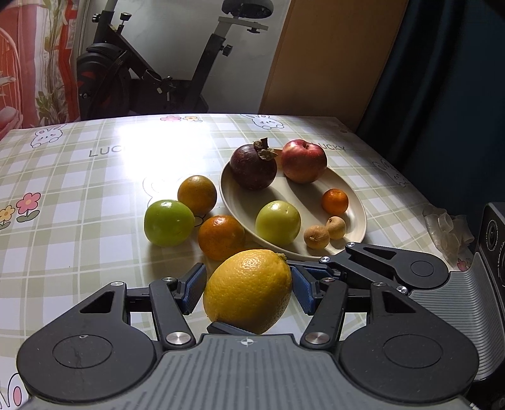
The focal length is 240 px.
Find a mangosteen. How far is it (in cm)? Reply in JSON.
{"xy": [252, 167], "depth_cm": 27.0}
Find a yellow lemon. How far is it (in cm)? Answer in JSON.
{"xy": [248, 290], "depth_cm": 12.2}
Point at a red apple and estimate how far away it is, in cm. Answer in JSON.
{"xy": [303, 161], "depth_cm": 29.9}
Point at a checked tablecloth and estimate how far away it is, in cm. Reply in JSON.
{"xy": [79, 189], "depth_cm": 24.4}
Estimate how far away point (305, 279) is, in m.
0.113
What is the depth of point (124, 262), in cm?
20.0
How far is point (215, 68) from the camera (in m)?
1.160
